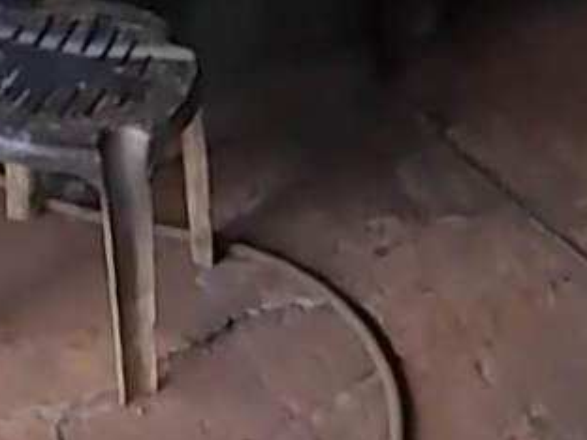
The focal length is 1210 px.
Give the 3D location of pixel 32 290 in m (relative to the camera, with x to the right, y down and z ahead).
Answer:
(-0.387, 0.105, 1.830)

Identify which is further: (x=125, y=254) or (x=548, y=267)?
(x=548, y=267)

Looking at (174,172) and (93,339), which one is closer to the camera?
(93,339)

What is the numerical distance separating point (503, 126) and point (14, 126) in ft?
3.69

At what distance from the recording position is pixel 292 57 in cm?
228.8

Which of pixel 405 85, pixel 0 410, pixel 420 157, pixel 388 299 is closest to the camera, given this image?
pixel 0 410

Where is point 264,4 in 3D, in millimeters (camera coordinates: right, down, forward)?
(-53, -390, 2192)

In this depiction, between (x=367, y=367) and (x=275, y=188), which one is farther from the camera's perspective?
(x=275, y=188)

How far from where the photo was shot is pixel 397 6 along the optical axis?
2282 mm

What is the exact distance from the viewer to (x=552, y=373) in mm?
1822

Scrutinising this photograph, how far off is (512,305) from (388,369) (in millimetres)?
236

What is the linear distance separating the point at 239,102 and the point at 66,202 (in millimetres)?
404

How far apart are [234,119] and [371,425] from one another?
27.73 inches

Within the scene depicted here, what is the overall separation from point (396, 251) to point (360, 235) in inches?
2.56

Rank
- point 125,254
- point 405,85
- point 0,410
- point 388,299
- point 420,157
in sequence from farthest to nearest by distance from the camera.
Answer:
point 405,85, point 420,157, point 388,299, point 0,410, point 125,254

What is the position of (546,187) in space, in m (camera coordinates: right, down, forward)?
(0.486, -0.063, 2.307)

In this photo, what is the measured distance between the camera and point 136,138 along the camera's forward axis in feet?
4.80

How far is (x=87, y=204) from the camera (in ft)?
6.54

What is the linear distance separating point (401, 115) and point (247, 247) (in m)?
0.50

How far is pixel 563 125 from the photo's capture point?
2326 mm

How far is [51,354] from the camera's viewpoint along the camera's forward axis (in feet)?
5.76

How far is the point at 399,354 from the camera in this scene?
1.83 metres

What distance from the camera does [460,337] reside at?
1865 millimetres
